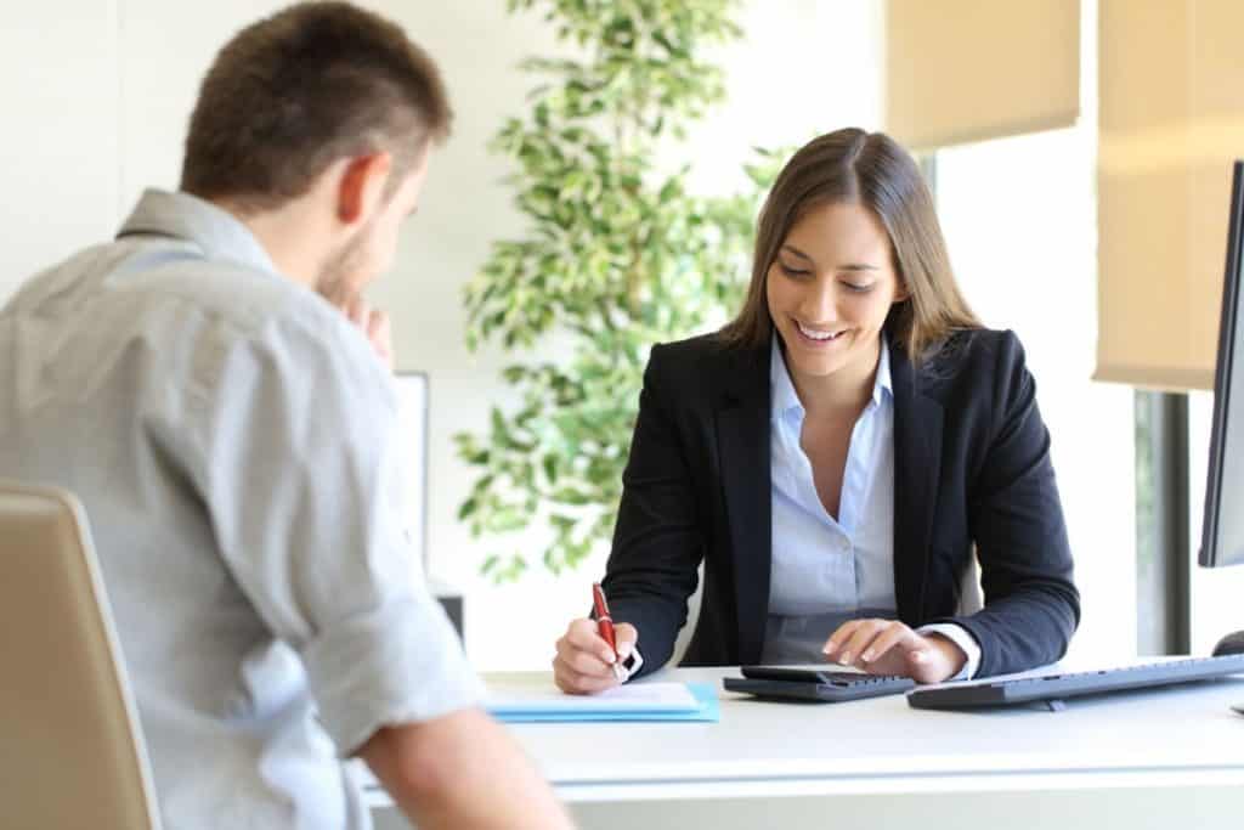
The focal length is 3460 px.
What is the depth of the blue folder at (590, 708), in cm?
299.1
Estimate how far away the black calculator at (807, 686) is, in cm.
309.4
